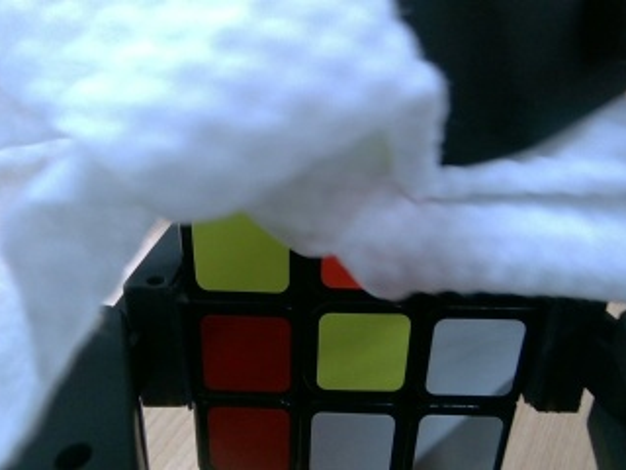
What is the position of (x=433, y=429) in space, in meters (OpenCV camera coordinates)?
(0.023, 0.038, 0.083)

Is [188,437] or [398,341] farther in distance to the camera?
[188,437]

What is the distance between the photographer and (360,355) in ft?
0.257

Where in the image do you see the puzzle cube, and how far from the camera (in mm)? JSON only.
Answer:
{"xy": [329, 363], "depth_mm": 79}

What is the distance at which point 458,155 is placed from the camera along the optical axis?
5.5cm

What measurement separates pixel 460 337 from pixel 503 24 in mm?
51

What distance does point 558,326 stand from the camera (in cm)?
7.5

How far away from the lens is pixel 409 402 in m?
0.081

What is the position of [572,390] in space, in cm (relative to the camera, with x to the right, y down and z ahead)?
(4.9, 2.9, 8.1)

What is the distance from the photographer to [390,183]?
0.065m

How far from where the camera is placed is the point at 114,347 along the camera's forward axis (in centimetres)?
6.6

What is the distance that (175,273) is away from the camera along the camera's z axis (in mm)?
79

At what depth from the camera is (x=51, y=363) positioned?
0.204ft

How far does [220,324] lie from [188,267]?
0.012 metres

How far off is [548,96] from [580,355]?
5.0 centimetres

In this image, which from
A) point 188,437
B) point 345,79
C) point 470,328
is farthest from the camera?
point 188,437

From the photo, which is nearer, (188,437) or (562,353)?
(562,353)
